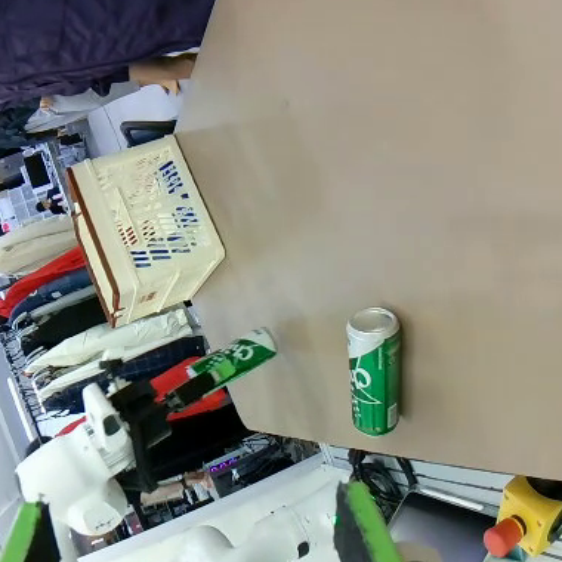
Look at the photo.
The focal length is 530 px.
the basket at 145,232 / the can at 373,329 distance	48.5 centimeters
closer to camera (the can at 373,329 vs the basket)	The can
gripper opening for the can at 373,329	5.1 centimeters
